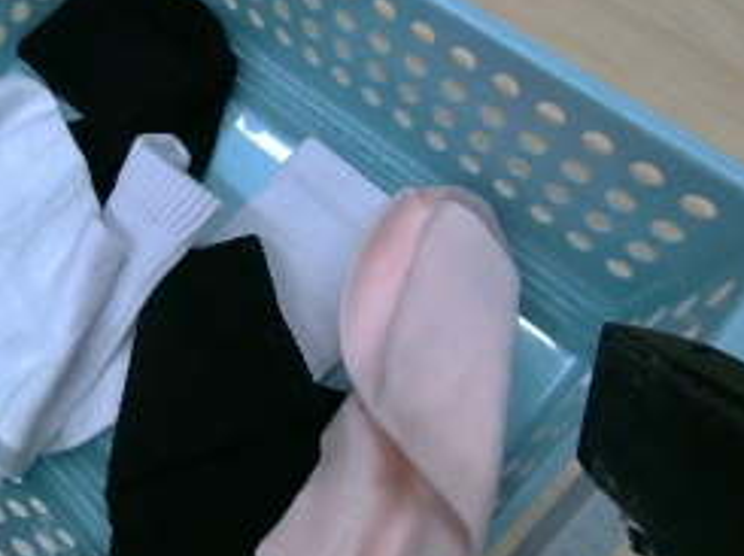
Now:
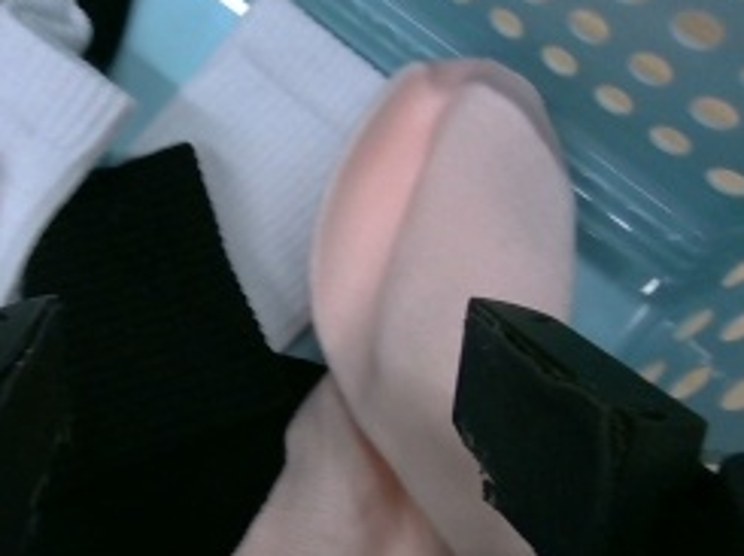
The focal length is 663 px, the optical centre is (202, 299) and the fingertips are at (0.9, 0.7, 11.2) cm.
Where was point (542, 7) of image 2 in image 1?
[490, 155]
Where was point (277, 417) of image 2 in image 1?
[315, 426]
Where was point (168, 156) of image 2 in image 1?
[242, 242]
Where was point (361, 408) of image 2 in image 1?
[375, 408]
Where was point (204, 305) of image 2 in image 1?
[265, 341]
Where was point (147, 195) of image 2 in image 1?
[229, 266]
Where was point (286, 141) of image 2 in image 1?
[322, 237]
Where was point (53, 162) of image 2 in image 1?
[168, 241]
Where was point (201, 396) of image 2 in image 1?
[262, 403]
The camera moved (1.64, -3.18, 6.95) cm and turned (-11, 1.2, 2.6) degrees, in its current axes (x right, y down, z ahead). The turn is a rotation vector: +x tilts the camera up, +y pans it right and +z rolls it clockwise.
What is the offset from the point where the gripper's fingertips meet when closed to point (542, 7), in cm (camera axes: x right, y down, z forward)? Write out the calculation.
Match in image 1: (490, 155)
Lens distortion: small
Without the rotation = (490, 155) rotated by (11, -1.2, -2.6) degrees = (482, 2)
Disparity in x = 482 - 542 = -60 px
Pixels from centre = 482 - 202 = 280 px
Depth = (focal length * move right - pixels from centre * move ahead) / disparity = (663 * 1.64 - 280 * 6.95) / (-60) = (1087.32 - 1946) / (-60) = -858.68 / (-60) = 14.3 cm
Right of the camera = (x - centre x) * depth / focal length = (542 - 202) * 14.3 / 663 = 7.3 cm
Down from the camera = (y - centre y) * depth / focal length = (7 - 299) * 14.3 / 663 = -6.3 cm
From the fingertips = (right, down, depth) - fingertips = (7.3, -6.3, 14.3) - (0.9, 0.7, 11.2) = (6.4, -7.0, 3.1) cm
Between the fingers? no
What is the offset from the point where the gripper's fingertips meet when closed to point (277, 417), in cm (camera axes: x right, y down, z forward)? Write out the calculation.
Match in image 1: (315, 426)
Lens distortion: small
Without the rotation = (315, 426) rotated by (11, -1.2, -2.6) degrees = (302, 292)
Disparity in y = 292 - 417 = -125 px
Pixels from centre = 292 - 299 = -7 px
Depth = (focal length * move down - pixels from centre * move ahead) / disparity = (663 * (-3.18) - (-7) * 6.95) / (-125) = (-2108.34 - (-48.65)) / (-125) = -2059.69 / (-125) = 16.5 cm
Right of the camera = (x - centre x) * depth / focal length = (277 - 202) * 16.5 / 663 = 1.9 cm
Down from the camera = (y - centre y) * depth / focal length = (417 - 299) * 16.5 / 663 = 2.9 cm
From the fingertips = (right, down, depth) - fingertips = (1.9, 2.9, 16.5) - (0.9, 0.7, 11.2) = (1.0, 2.2, 5.3) cm
Between the fingers? no
